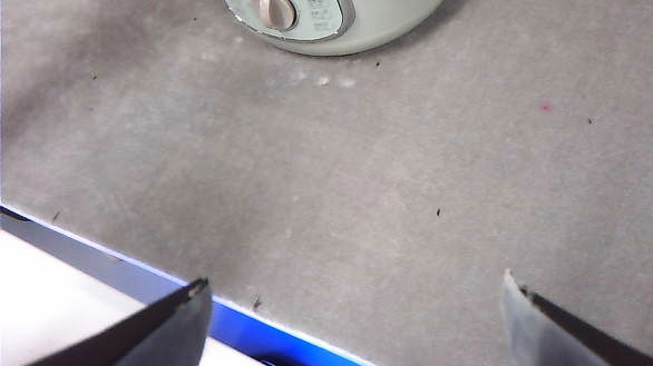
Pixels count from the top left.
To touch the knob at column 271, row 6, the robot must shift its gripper 8 cm to the left, 7 cm up and 33 cm forward.
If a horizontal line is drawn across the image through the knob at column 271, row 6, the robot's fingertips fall below it.
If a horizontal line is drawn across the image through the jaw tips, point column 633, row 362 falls below it.
